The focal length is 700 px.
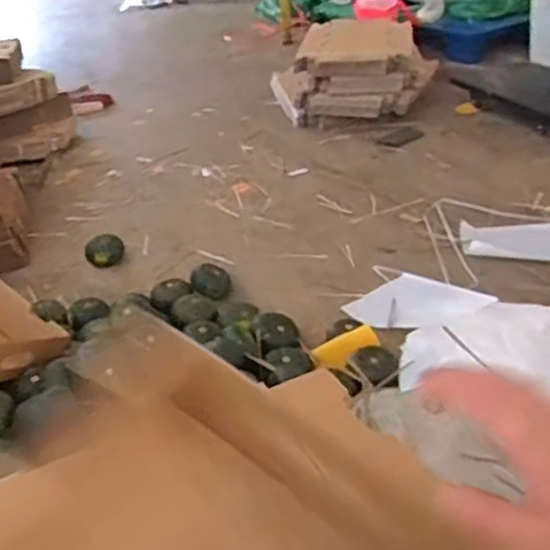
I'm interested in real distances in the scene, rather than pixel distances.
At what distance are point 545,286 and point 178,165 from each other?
112.6cm

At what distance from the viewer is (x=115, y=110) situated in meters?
2.68

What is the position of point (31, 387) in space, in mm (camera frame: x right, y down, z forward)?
(-414, 192, 1176)

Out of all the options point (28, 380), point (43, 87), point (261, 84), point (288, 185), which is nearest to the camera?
point (28, 380)

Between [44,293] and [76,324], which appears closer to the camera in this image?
[76,324]

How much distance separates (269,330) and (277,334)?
18 millimetres

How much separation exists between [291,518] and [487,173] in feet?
5.21

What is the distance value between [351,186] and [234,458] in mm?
1683

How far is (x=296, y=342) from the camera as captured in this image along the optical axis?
1.32 metres

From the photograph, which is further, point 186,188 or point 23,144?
point 23,144

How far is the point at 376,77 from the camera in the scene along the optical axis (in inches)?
84.87

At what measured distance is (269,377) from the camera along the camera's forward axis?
1.23 meters

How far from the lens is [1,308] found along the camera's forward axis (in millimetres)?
1323

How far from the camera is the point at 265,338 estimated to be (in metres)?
1.32

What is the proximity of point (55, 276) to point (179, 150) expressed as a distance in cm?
75.2

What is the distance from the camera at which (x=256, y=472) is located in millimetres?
463

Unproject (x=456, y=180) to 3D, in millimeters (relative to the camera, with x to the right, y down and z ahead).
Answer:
(492, -256, 1930)

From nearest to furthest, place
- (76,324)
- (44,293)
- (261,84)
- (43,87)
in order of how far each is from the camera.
1. (76,324)
2. (44,293)
3. (43,87)
4. (261,84)

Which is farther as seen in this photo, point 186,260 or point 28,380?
point 186,260

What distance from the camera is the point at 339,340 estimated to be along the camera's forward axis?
1274 millimetres

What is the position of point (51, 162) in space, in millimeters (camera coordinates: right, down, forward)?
(-726, -365, 2231)

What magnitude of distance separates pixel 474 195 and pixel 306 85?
73.2 cm

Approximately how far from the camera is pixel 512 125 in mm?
2178
